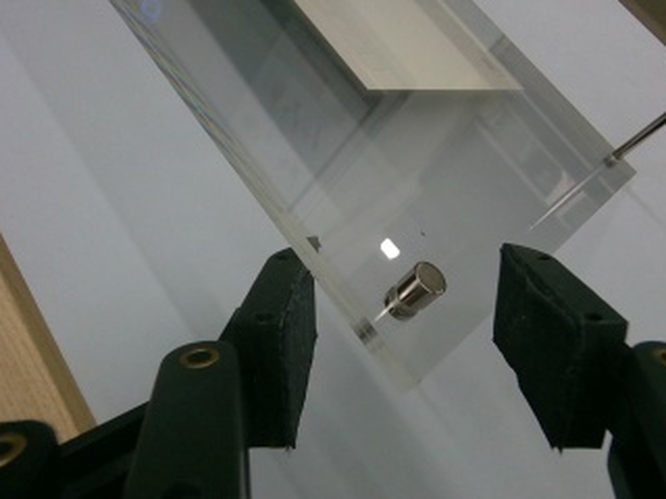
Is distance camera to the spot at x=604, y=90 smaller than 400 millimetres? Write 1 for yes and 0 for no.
1
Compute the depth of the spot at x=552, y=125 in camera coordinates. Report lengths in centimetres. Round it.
Approximately 24 centimetres.
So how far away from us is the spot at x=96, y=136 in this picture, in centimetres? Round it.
About 17 centimetres.
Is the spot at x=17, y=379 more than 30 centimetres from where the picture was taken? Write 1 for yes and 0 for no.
0
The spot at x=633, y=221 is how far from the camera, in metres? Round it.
Looks like 0.23 metres.
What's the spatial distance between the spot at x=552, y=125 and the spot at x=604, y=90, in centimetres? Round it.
It's about 9 centimetres.
